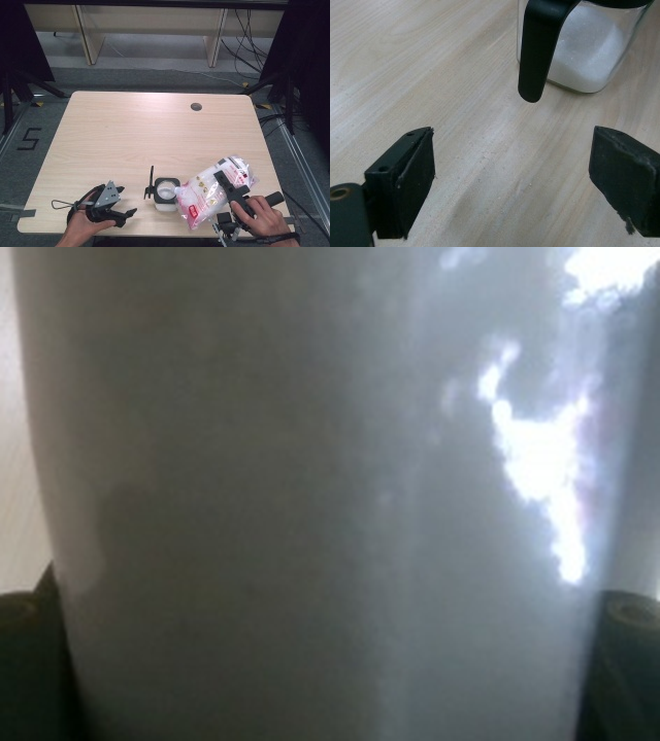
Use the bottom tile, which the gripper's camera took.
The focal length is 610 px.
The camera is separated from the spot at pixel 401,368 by 5.6 cm.
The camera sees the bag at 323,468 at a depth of 5.6 cm.
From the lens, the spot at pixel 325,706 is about 6.1 cm away.
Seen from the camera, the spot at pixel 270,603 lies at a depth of 5.8 cm.
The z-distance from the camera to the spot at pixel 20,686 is 6.2 cm.
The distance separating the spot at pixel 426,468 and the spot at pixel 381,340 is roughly 1.3 cm.
